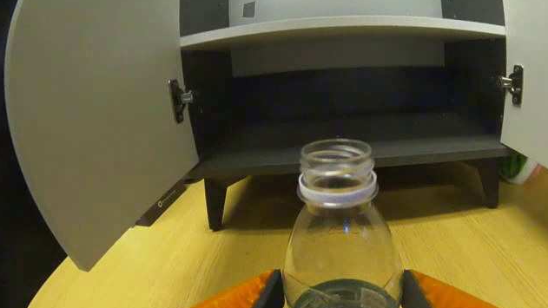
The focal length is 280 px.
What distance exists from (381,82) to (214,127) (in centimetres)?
34.4

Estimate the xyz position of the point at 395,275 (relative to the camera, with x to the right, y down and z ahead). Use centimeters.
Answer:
(5.2, 6.3, 10.5)

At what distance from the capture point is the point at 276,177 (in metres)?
0.583

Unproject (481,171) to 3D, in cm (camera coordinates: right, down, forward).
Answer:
(31.4, 3.0, 33.8)

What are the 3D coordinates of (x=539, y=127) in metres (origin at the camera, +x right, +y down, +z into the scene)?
(0.305, -0.040, 0.212)

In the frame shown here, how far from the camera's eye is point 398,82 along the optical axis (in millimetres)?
516

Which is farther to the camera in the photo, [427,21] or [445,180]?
[445,180]

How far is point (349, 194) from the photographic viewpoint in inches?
3.84

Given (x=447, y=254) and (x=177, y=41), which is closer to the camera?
(x=447, y=254)

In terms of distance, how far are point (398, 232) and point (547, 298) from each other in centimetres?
24.3

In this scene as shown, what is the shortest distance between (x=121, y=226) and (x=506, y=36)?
520 mm

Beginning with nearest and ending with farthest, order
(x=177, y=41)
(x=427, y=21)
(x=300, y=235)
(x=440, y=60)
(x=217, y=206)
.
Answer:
1. (x=300, y=235)
2. (x=427, y=21)
3. (x=177, y=41)
4. (x=217, y=206)
5. (x=440, y=60)

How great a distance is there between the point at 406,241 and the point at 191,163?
31.6 cm

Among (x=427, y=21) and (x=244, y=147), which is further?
(x=244, y=147)

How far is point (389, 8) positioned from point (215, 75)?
41.1 centimetres

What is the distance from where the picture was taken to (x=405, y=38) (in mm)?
480

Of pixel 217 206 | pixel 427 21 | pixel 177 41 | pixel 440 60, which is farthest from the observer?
pixel 440 60

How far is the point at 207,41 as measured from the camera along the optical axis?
1.039 ft

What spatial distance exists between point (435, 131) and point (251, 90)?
0.372 metres

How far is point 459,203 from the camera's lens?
380 millimetres

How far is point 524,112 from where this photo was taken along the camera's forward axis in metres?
0.239

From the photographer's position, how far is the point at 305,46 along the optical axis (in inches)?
20.44

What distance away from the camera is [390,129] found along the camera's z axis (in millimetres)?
422
